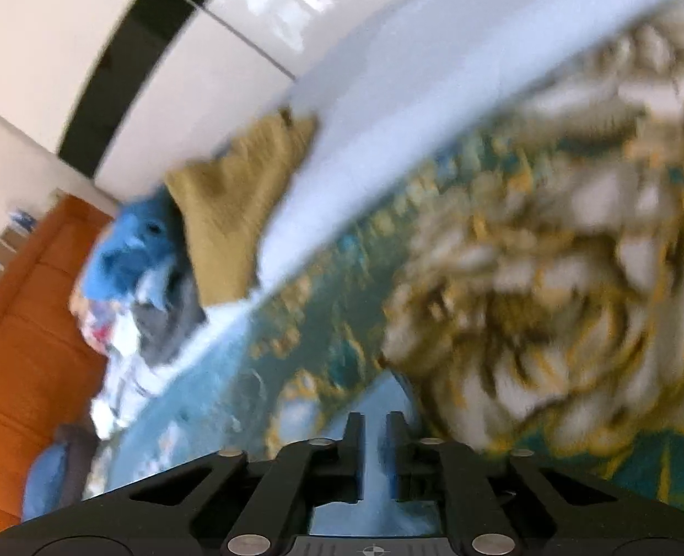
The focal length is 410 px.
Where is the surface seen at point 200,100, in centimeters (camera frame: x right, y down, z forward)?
(-61.4, -77.7, 159.7)

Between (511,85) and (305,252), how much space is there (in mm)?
243

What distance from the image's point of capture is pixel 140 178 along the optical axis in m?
1.86

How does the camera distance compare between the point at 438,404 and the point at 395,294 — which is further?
the point at 395,294

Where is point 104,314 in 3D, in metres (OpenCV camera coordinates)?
(-0.771, 0.096, 1.180)

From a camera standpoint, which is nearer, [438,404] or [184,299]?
[438,404]

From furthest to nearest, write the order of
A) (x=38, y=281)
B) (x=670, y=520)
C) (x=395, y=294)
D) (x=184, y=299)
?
(x=38, y=281), (x=184, y=299), (x=395, y=294), (x=670, y=520)

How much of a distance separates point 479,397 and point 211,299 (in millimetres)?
356

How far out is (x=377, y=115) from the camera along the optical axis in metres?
0.36

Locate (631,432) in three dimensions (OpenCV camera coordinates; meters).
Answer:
(0.099, 0.050, 0.108)

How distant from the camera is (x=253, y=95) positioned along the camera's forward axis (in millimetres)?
1588

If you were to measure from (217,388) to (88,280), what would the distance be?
374 mm

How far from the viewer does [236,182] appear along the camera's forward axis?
46.9cm

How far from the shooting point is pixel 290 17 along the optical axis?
135.6 cm

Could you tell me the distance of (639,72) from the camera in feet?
0.65

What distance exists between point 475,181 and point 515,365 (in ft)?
0.49

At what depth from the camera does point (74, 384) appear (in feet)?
3.89

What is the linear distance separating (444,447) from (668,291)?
0.375 feet

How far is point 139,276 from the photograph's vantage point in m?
0.60

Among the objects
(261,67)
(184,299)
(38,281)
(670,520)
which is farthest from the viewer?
(261,67)

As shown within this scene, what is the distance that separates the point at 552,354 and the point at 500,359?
27mm

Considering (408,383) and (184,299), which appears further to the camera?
(184,299)

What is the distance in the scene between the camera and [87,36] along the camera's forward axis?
132.9 centimetres
